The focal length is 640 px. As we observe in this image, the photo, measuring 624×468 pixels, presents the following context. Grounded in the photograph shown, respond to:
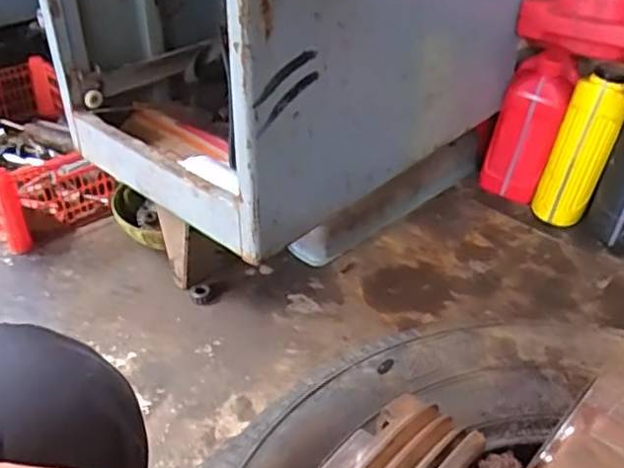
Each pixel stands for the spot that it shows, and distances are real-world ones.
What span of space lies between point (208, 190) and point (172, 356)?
256 millimetres

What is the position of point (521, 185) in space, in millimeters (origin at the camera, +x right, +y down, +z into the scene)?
(395, -92, 1188)

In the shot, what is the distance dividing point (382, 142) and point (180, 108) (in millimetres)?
392

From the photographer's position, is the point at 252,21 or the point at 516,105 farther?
the point at 516,105

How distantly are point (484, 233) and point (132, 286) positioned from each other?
0.609 meters

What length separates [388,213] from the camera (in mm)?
1144

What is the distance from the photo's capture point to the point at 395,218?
1144mm

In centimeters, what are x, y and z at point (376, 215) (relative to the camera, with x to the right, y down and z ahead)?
(11.5, -3.2, 112.6)

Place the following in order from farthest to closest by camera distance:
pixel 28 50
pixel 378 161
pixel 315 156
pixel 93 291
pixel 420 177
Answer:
pixel 28 50 > pixel 420 177 > pixel 93 291 > pixel 378 161 > pixel 315 156

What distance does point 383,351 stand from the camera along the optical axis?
0.667 m

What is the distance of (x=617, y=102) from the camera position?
0.998m

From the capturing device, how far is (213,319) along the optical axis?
957mm

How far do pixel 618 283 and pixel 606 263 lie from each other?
0.053m

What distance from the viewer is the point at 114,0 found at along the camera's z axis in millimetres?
1047

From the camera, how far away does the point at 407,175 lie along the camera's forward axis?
1207 millimetres

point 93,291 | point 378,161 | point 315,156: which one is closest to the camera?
point 315,156

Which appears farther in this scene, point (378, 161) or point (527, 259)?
point (527, 259)

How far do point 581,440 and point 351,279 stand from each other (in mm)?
572

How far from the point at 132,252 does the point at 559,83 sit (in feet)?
2.517

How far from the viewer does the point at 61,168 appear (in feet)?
3.564

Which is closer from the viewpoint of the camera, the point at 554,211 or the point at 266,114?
the point at 266,114

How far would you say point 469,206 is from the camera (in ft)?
3.943

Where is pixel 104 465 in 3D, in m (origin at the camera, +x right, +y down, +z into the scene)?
(-0.096, 0.107, 0.299)
